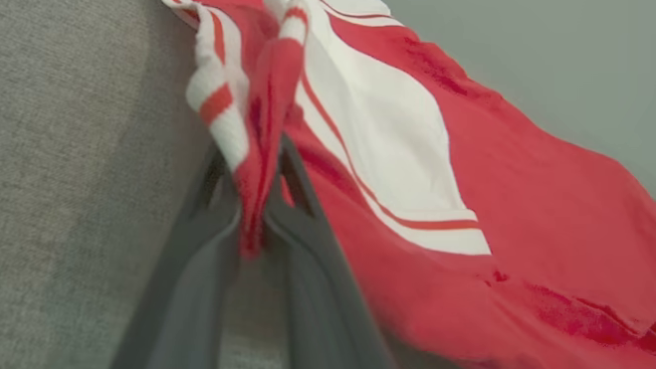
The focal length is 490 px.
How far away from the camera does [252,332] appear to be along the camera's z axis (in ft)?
0.51

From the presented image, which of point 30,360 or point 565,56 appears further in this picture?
point 565,56

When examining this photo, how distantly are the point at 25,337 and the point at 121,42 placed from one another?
11.5 centimetres

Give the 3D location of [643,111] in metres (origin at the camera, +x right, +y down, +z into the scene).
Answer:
(0.519, -0.125, 0.897)

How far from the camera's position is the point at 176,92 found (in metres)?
0.18

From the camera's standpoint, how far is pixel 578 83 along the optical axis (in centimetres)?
83.5

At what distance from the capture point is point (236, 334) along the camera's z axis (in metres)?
0.15

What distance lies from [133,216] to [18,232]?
0.111 feet

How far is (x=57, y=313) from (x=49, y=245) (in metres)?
0.02

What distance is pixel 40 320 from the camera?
0.12m

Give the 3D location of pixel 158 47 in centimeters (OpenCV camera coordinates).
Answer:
(-7.0, -5.7, 19.0)

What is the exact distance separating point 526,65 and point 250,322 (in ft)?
2.48

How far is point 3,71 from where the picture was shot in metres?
0.14

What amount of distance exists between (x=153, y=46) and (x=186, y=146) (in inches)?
1.96

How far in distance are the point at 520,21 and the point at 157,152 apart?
69.9 centimetres

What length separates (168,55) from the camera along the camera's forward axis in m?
0.19

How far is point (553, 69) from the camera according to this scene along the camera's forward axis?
808mm

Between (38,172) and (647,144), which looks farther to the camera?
(647,144)

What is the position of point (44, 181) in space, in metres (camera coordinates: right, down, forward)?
(-0.082, 0.000, 0.132)

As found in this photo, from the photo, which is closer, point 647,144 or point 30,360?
point 30,360

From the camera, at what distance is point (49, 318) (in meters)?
0.12
